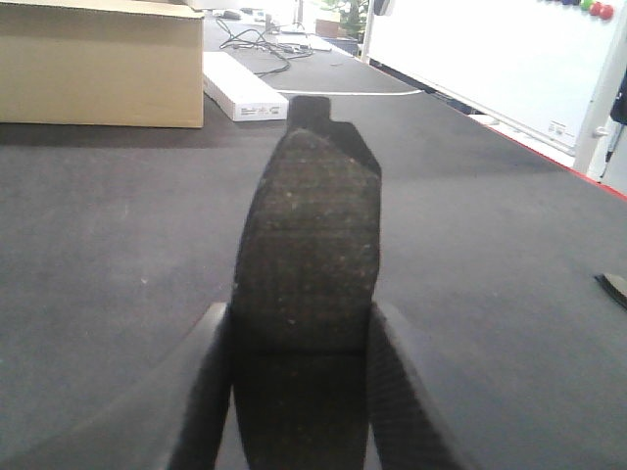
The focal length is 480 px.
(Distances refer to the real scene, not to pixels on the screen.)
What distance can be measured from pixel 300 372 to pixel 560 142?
1195 mm

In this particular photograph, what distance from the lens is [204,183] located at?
2.697 ft

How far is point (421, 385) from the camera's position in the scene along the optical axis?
8.3 centimetres

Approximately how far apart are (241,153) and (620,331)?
68.2 cm

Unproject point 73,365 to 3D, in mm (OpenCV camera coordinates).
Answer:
(-210, 141, 451)

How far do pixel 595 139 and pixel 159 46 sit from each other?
3.066 ft

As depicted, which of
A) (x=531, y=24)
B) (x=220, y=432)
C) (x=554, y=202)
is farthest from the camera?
(x=531, y=24)

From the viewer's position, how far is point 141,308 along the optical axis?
0.53 meters

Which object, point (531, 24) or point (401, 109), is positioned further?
point (401, 109)

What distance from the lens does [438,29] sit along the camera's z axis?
158.4 cm

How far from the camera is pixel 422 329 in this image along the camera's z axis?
54.5 centimetres

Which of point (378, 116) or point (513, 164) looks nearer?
point (513, 164)

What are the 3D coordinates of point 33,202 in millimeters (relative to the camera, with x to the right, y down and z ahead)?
(-389, -16, 710)

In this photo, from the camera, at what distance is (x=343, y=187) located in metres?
0.12

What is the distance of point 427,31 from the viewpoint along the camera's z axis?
1.64m

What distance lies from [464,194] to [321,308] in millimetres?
835

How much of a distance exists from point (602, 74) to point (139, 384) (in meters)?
1.18

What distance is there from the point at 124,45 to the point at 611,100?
1000 mm

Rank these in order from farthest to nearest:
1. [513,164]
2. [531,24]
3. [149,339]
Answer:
[531,24] > [513,164] > [149,339]

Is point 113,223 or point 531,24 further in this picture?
point 531,24

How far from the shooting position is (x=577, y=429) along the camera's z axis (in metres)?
0.45

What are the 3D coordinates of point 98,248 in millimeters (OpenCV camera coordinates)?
(-259, 45, 622)

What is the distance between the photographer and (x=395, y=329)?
10.5 cm
